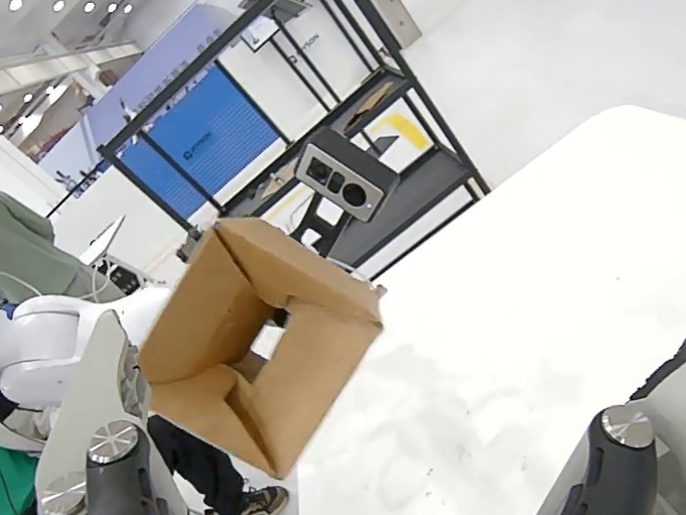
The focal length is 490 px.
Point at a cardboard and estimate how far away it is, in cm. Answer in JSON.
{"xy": [259, 408], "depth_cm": 20.4}
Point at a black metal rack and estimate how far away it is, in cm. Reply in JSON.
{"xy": [442, 168], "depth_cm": 160.9}
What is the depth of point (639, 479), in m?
0.07
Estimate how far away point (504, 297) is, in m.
0.55
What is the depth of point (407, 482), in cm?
46.5
